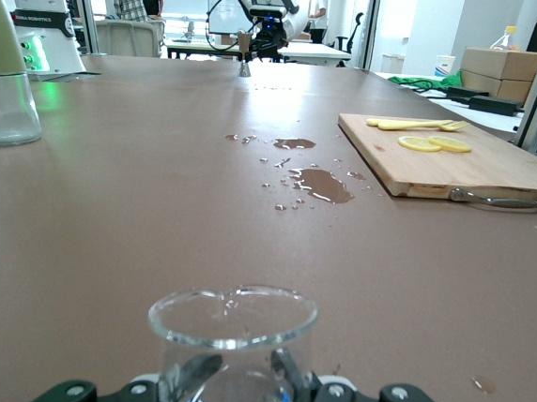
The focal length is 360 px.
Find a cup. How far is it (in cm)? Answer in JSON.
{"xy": [235, 377], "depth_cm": 12.5}
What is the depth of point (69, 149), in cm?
45.9
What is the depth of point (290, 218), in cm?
32.7
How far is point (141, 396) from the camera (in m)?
0.114
